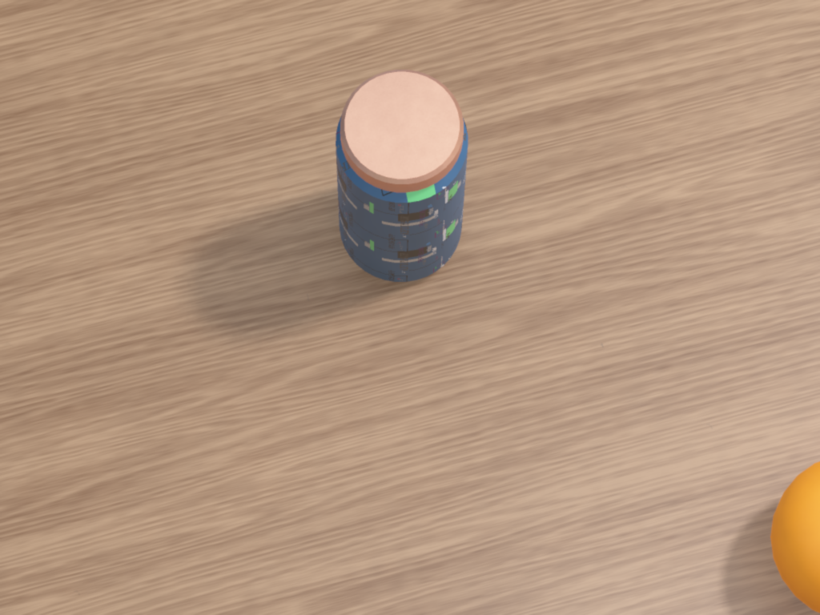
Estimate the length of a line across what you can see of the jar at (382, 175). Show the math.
Actual size ≈ 6.2 cm
Edge pixels: (337, 175), (465, 175)
Size in pixels = 465 - 337 = 128 px
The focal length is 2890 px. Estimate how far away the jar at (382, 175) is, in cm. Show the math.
Depth = focal length * actual size / size in pixels = 2890 * 6.2 / 128 = 140.0 cm
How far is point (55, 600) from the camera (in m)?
1.442
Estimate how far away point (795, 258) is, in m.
1.501
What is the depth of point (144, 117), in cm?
152.2
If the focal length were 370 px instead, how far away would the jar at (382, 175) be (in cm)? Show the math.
Depth = focal length * actual size / size in pixels = 370 * 6.2 / 128 = 17.9 cm
